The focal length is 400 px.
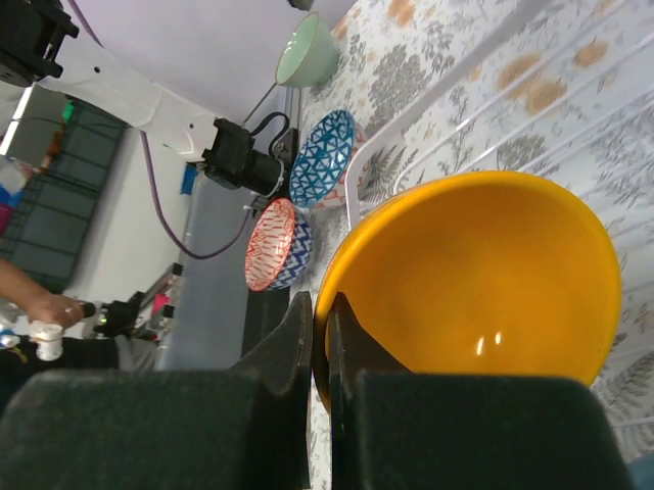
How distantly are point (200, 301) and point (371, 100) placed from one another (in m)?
0.516

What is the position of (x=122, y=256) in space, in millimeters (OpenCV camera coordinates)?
(-1186, 42, 2307)

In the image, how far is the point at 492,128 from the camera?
0.337m

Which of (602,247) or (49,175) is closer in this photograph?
(602,247)

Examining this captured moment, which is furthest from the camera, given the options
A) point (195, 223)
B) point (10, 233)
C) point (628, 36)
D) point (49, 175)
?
point (49, 175)

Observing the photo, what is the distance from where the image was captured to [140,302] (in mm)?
1145

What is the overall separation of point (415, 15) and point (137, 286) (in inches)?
87.98

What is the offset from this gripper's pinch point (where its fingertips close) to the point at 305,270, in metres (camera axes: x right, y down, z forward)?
(-0.027, 0.007, 0.358)

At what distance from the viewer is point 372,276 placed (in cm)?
16.5

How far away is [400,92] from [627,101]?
0.252 meters

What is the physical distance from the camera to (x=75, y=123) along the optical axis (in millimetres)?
2350

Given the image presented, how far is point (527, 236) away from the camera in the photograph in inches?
5.99

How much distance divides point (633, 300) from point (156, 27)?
0.845 m

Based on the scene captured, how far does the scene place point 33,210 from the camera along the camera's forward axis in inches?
81.56

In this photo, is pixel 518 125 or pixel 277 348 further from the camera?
pixel 518 125

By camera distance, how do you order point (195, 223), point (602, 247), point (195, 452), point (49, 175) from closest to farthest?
point (195, 452) < point (602, 247) < point (195, 223) < point (49, 175)

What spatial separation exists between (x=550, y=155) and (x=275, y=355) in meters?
0.278

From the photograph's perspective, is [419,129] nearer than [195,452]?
No

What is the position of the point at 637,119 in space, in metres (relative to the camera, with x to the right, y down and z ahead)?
(0.192, -0.081, 0.246)

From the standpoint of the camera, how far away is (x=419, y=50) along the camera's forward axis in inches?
18.07

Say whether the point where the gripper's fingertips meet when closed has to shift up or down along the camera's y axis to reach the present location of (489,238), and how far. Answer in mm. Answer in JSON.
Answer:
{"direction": "up", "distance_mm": 24}

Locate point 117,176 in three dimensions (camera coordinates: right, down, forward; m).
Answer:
(-1.278, -0.446, 2.421)

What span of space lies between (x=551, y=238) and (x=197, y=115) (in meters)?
0.490

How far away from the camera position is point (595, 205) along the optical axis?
9.86 inches

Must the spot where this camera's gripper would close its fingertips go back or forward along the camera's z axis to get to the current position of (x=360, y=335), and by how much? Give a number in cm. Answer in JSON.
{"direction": "back", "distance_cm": 4.9}

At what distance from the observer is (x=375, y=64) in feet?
1.746

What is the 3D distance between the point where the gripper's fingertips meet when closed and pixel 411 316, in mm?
50
